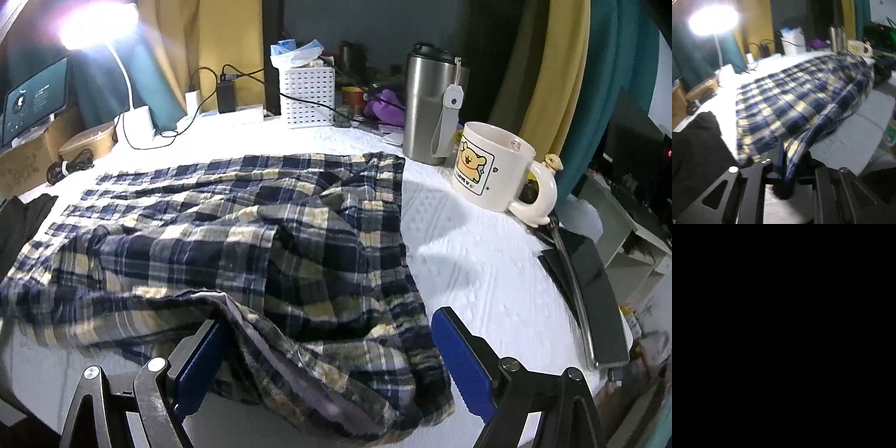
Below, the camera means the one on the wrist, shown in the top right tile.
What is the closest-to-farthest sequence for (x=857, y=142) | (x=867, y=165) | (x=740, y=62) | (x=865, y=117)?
(x=867, y=165) → (x=857, y=142) → (x=865, y=117) → (x=740, y=62)

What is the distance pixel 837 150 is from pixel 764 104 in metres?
0.169

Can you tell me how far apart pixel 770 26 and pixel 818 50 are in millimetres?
307

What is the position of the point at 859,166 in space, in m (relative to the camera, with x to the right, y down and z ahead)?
(0.102, 0.074, 0.102)

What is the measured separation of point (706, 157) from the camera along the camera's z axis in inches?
5.42

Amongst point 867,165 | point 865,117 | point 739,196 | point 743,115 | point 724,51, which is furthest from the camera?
point 724,51

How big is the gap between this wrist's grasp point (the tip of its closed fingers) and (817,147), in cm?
4.6

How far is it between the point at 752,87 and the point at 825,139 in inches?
10.10

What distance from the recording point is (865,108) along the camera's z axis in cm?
17.1

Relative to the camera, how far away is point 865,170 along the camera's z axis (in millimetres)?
94

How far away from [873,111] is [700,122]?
0.395 metres

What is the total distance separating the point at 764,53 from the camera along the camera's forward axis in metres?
0.479

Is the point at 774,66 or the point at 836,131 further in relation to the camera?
the point at 774,66

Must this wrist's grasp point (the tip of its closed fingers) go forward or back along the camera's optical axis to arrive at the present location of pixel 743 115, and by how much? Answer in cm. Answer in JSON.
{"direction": "forward", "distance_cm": 8.4}

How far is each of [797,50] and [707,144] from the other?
1.819ft

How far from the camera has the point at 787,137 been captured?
0.464 feet

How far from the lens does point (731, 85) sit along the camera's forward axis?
1.263ft

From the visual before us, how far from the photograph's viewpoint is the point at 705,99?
0.326 m

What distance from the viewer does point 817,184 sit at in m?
0.052

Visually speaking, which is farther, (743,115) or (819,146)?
(743,115)

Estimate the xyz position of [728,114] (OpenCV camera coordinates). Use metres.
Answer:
(-0.139, 0.005, 0.241)

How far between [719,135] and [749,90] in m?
0.163

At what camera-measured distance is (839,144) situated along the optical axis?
135 mm

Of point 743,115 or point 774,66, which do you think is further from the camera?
point 774,66

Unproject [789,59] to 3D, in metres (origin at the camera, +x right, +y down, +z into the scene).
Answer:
(0.023, -0.257, 0.476)

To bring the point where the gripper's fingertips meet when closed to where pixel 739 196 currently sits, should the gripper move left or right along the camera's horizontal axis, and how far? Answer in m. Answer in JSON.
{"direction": "left", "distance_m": 0.036}

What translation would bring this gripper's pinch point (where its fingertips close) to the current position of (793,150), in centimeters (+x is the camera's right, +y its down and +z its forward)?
(0.3, -0.2, -3.9)
